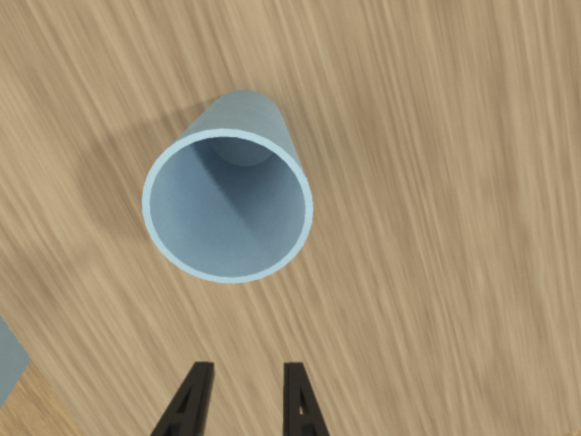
Input: What's the z-distance of the point at <237, 150> from the camera (meters)?
Output: ~0.317 metres.
Input: Find the depth of the cup at <230, 193>. Answer in meters.
Output: ~0.290 metres.
Input: In this image, is the point at <67, 225> over 0.21 metres away from the camera?
Output: Yes.
